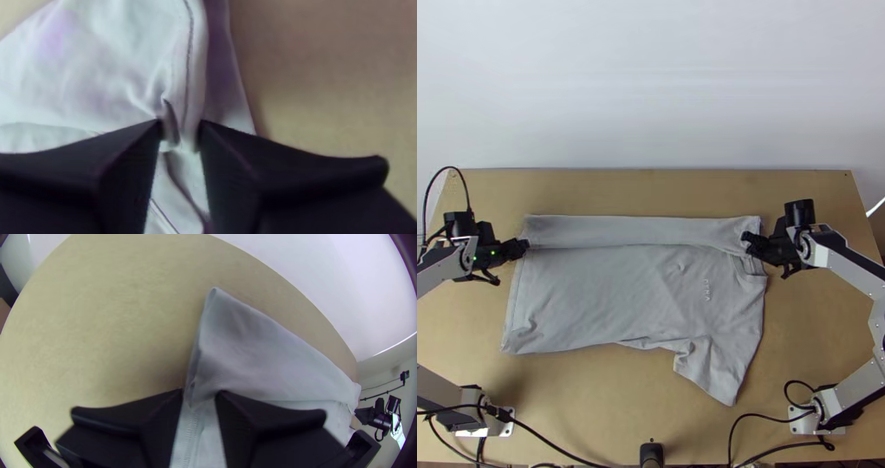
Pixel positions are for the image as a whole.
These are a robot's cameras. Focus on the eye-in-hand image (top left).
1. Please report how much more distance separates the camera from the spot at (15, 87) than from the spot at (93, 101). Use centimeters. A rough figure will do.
Measured from the camera, the spot at (15, 87) sits behind the spot at (93, 101) by 3 centimetres.
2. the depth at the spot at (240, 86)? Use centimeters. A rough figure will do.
The z-distance from the camera to the spot at (240, 86) is 12 centimetres.
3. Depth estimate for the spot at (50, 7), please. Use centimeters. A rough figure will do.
The range from the camera to the spot at (50, 7) is 15 centimetres.
